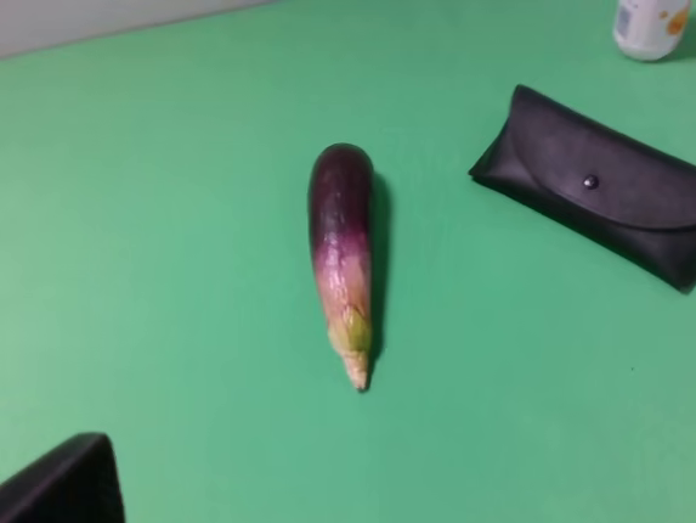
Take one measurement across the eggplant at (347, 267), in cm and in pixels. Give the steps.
True size ≈ 3.3 cm
Edge pixels: (314, 267), (371, 267)
Apparent size = 371 − 314 = 57 px
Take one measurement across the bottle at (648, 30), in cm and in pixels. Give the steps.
True size ≈ 4.7 cm
Edge pixels: (614, 30), (684, 30)
Apparent size = 684 − 614 = 70 px
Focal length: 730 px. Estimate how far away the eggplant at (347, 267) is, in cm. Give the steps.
Distance from the camera = focal length × true size / apparent size = 730 × 3.3 / 57 = 42.3 cm
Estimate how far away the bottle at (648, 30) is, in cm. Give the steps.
Distance from the camera = focal length × true size / apparent size = 730 × 4.7 / 70 = 49.0 cm
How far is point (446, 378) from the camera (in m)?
0.403
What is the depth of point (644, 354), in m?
0.408
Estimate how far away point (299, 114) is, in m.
0.518
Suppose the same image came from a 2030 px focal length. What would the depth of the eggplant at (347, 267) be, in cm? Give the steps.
Distance from the camera = focal length × true size / apparent size = 2030 × 3.3 / 57 = 117.5 cm
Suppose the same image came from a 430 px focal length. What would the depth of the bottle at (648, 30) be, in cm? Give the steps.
Distance from the camera = focal length × true size / apparent size = 430 × 4.7 / 70 = 28.9 cm
